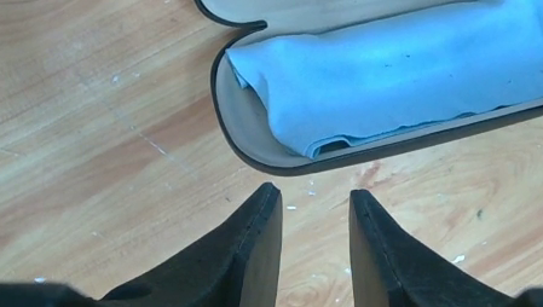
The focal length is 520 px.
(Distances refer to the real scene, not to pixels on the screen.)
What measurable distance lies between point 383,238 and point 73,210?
0.152 meters

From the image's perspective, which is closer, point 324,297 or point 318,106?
point 318,106

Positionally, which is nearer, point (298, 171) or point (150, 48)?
point (298, 171)

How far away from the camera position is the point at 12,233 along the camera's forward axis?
8.43 inches

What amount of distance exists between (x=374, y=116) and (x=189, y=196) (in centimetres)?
8.5

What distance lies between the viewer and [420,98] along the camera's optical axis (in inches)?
7.75

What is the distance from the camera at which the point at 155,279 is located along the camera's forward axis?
84 mm

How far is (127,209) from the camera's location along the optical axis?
0.220m

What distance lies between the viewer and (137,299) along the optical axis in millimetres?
73

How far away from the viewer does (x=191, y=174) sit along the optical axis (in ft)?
0.725

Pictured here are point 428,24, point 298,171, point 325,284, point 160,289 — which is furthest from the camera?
point 325,284

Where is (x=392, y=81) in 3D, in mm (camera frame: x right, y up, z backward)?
(47, 28, -199)

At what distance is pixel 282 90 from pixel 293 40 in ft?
0.065

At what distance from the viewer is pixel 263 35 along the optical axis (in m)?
0.197

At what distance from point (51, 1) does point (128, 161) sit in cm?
6.6

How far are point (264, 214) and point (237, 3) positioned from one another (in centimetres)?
10.0

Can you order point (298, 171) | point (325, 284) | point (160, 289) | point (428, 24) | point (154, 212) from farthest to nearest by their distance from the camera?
point (325, 284)
point (154, 212)
point (428, 24)
point (298, 171)
point (160, 289)

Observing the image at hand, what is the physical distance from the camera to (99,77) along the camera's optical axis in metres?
0.201

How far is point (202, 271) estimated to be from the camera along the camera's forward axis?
0.288 feet

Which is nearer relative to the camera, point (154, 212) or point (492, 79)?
point (492, 79)

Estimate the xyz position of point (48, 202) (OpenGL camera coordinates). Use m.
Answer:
(-0.087, -0.019, -0.213)

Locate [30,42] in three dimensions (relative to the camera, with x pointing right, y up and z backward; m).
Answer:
(-0.086, 0.040, -0.193)
